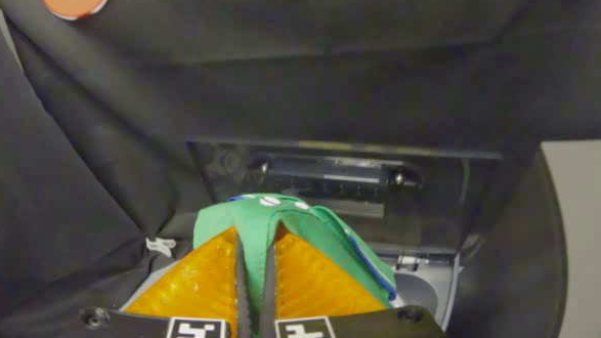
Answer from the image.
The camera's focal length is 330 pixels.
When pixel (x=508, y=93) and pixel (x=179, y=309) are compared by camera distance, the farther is pixel (x=508, y=93).
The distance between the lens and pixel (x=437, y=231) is 37.9 cm.
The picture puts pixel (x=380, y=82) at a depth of 59.5 cm.
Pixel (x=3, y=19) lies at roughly 50.4 cm from the camera.
